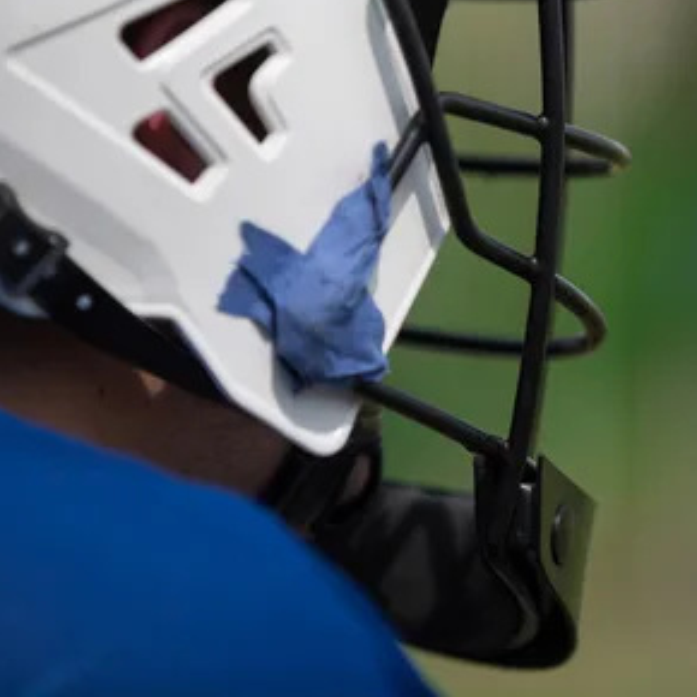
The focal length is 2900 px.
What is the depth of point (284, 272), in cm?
76.7
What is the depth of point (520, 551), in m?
0.839
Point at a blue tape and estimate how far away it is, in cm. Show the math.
Location: (320, 289)
Opposite edges: (292, 378), (378, 145)
Span in the image = √((378 − 292)² + (378 − 145)²) = 248 px
Real span ≈ 6.6 cm
Distance = focal length × real span ÷ span in the image = 2900 × 6.6 ÷ 248 = 77.2 cm
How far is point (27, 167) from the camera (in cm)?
73.3
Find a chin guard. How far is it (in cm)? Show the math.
Location: (469, 568)
Opposite edges: (318, 541), (580, 585)
Span in the image = √((580 − 318)² + (585 − 541)²) = 266 px
Real span ≈ 8.6 cm
Distance = focal length × real span ÷ span in the image = 2900 × 8.6 ÷ 266 = 93.8 cm
